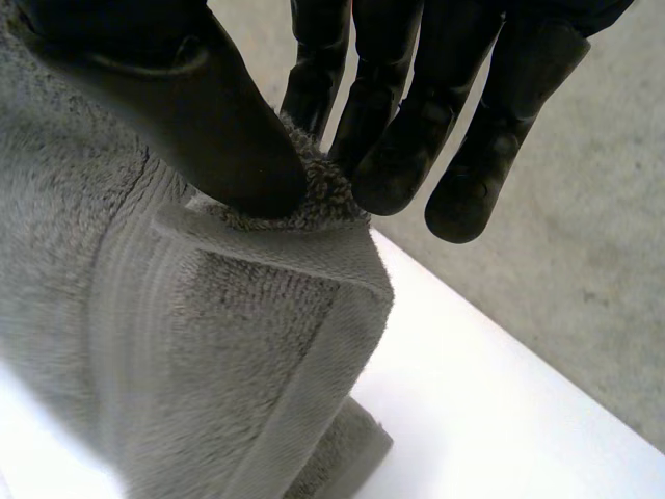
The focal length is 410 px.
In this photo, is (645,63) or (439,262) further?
(439,262)

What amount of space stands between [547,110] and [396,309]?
316 mm

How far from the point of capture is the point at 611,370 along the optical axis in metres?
0.509

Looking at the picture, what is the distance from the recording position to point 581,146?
19.52 inches

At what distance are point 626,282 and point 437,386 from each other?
26.7 centimetres

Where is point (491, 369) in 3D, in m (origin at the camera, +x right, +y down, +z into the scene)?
(0.198, 0.150, 0.496)

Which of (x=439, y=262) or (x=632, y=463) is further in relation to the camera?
(x=439, y=262)

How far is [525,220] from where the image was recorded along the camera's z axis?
54.6 cm

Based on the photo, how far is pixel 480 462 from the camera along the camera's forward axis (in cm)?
37.3

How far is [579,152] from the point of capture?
498 millimetres

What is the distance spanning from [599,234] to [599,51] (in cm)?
21.5

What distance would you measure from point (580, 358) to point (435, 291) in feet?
0.660

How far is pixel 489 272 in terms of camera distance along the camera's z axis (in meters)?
0.583

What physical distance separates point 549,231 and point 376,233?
255 millimetres

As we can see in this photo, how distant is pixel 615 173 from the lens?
0.479 m

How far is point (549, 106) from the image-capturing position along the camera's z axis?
1.673ft

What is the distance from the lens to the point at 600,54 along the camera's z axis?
1.550 feet

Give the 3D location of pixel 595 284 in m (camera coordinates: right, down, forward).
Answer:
(0.333, 0.048, 0.507)

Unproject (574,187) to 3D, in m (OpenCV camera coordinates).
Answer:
(0.306, -0.073, 0.506)

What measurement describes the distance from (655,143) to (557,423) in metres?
0.332
